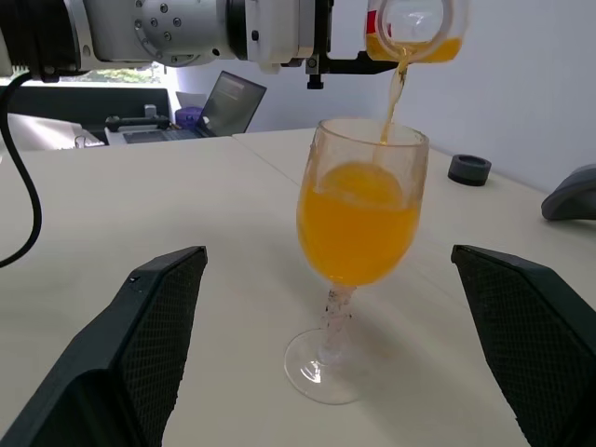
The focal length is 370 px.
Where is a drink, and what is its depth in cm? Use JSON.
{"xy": [357, 219], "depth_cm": 17.8}
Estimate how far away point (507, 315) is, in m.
0.08
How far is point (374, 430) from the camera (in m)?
0.23
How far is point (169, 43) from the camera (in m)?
0.25
